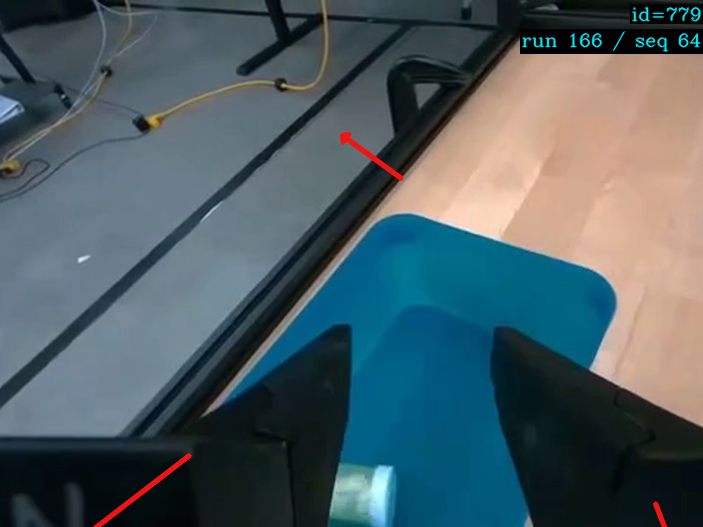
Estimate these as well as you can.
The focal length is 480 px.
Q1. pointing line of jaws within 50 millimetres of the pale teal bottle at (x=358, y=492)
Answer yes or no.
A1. No.

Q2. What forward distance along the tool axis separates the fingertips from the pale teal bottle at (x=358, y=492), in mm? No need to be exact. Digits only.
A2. 67

